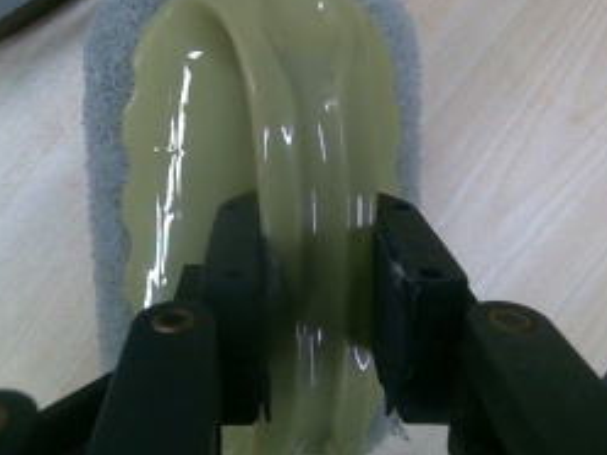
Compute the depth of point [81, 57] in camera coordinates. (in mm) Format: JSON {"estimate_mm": 138}
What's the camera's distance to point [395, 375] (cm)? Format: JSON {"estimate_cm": 8.4}
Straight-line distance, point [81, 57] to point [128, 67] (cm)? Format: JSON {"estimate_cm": 5.2}
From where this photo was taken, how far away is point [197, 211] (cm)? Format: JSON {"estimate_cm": 9.6}
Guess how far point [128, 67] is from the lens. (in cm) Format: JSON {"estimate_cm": 9.7}
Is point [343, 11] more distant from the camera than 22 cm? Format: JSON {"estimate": false}
